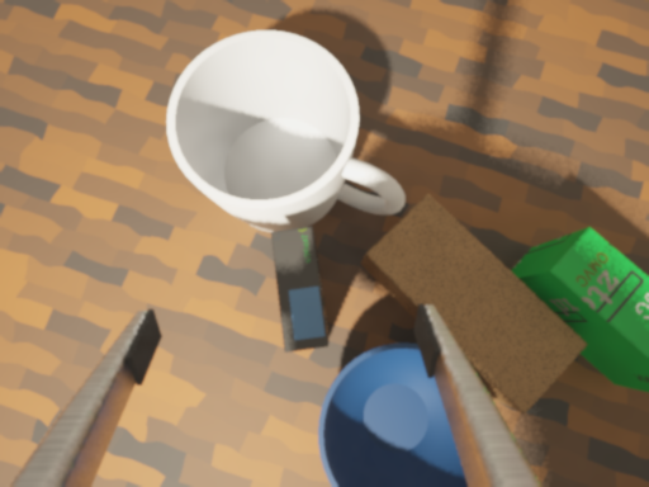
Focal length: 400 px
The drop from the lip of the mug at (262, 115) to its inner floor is 7.0 centimetres.
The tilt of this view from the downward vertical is 11°.
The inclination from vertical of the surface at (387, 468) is 50°.
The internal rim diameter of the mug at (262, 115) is 8.1 centimetres.
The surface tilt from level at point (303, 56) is 89°.
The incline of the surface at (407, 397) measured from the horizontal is 0°.
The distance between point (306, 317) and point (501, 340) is 10.1 centimetres.
